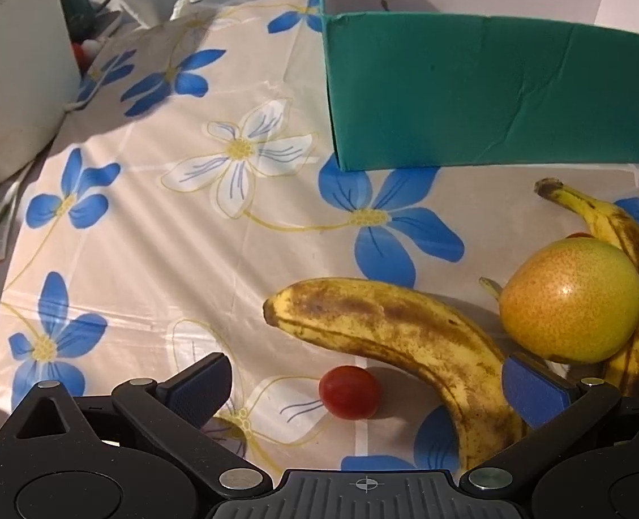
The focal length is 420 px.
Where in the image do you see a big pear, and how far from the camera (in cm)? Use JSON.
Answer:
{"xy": [573, 307], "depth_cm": 14.7}

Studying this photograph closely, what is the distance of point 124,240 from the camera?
0.262 m

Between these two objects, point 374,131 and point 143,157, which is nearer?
point 374,131

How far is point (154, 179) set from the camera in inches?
11.30

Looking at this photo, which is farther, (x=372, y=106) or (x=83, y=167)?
(x=83, y=167)

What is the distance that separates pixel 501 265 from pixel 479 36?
122 millimetres

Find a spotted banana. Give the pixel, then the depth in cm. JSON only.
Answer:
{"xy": [398, 333], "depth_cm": 17.6}

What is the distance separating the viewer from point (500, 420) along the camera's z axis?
0.151 metres

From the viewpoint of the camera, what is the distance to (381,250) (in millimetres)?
232

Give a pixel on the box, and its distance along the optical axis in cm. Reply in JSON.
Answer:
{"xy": [522, 101], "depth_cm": 20.3}

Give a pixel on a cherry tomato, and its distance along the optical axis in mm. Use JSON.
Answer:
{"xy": [350, 392], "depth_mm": 178}

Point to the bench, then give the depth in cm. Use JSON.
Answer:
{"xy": [149, 231], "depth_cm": 26.3}

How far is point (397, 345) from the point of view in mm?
176

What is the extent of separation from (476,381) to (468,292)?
0.063 metres

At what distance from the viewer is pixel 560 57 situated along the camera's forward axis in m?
0.174

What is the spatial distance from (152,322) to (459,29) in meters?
0.224

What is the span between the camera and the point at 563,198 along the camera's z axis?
0.220 m

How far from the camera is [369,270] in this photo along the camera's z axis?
22.7 centimetres

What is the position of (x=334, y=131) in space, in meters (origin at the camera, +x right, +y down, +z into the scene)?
(0.008, -0.075, 0.241)

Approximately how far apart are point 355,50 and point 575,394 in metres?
0.177

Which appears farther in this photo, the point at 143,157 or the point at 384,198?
the point at 143,157

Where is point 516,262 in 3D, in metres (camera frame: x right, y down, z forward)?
(0.109, 0.002, 0.217)
